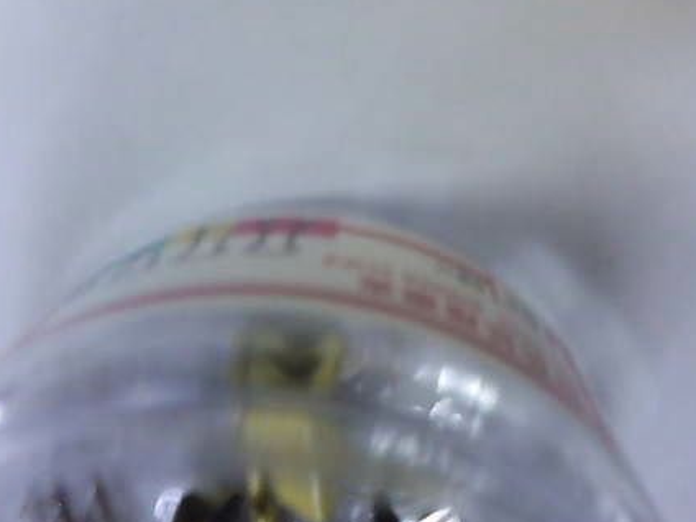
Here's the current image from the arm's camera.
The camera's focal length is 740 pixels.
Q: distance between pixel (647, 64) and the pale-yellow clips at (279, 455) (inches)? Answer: 3.3
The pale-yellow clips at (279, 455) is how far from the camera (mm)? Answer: 123
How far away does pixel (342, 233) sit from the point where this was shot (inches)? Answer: 4.6
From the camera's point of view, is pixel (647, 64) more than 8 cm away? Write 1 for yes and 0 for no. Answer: 1
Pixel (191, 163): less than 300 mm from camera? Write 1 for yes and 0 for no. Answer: 1
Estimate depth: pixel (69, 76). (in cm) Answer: 11.3
